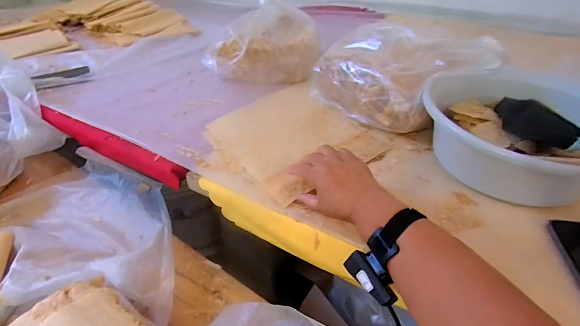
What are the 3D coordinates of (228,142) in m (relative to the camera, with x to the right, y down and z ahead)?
(-0.127, -0.043, 0.632)

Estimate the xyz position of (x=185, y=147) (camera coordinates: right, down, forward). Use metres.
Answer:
(-0.211, -0.032, 0.613)

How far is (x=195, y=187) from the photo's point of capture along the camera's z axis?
552 mm

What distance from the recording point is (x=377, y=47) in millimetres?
653

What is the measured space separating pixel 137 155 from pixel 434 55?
625mm

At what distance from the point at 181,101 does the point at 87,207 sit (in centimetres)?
32.9

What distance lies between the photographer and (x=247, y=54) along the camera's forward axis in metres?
0.842

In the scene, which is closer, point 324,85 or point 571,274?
point 571,274

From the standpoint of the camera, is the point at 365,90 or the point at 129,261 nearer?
the point at 129,261

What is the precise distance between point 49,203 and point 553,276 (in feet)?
2.953

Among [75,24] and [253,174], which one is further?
[75,24]

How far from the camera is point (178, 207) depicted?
37.31 inches

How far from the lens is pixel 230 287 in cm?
50.8

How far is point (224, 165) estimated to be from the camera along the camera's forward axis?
57.5 centimetres

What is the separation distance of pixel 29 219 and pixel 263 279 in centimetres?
56.9

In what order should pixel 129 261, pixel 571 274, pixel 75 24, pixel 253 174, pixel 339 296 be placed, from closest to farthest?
pixel 571 274 → pixel 129 261 → pixel 253 174 → pixel 339 296 → pixel 75 24

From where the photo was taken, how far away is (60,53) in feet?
3.356

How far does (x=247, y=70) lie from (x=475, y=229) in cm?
68.1

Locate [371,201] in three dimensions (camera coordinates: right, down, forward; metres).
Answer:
(0.104, 0.049, 0.388)

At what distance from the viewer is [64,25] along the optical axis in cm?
132.1

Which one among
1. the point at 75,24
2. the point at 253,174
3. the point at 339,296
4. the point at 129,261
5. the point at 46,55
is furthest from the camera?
the point at 75,24

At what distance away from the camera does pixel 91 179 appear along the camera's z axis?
0.721 metres

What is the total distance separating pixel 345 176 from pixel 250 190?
0.588ft
